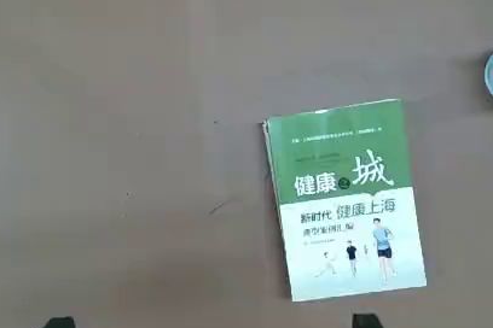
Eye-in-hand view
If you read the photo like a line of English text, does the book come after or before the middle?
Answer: after
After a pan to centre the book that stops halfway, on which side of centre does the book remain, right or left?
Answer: right
